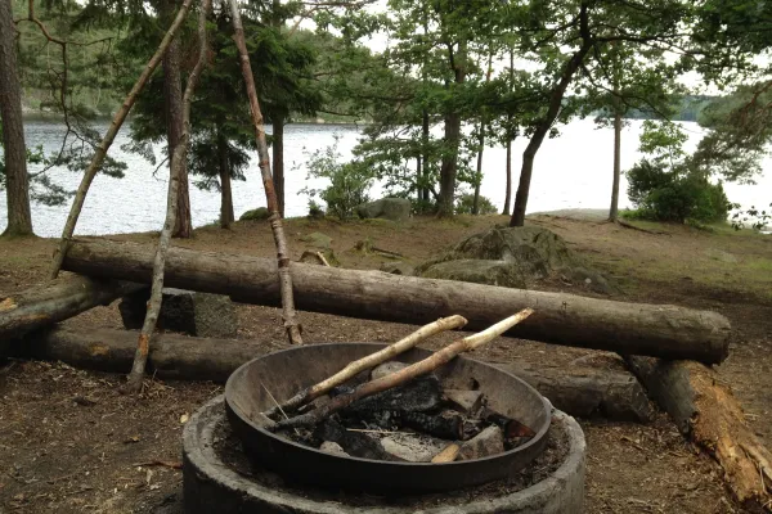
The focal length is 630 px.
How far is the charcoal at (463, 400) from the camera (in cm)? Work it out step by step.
Edge pixels: (443, 398), (484, 400)
True size ≈ 20.6 cm
Apparent size = √((484 - 443)² + (400 - 398)²) = 41 px
Depth = focal length × true size / apparent size = 630 × 20.6 / 41 = 316.5 cm
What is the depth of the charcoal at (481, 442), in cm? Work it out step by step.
Edge pixels: (459, 450), (504, 439)
True size ≈ 19.4 cm
Apparent size = √((504 - 459)² + (450 - 439)²) = 46 px
Depth = focal length × true size / apparent size = 630 × 19.4 / 46 = 265.7 cm
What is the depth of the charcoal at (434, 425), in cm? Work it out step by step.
Edge pixels: (396, 418), (463, 426)
True size ≈ 30.6 cm
Apparent size = √((463 - 396)² + (426 - 418)²) = 67 px
Depth = focal length × true size / apparent size = 630 × 30.6 / 67 = 287.7 cm
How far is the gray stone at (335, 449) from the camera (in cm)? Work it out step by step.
Edge pixels: (319, 447), (349, 455)
True size ≈ 12.5 cm
Apparent size = √((349 - 319)² + (455 - 447)²) = 31 px
Depth = focal length × true size / apparent size = 630 × 12.5 / 31 = 254.0 cm
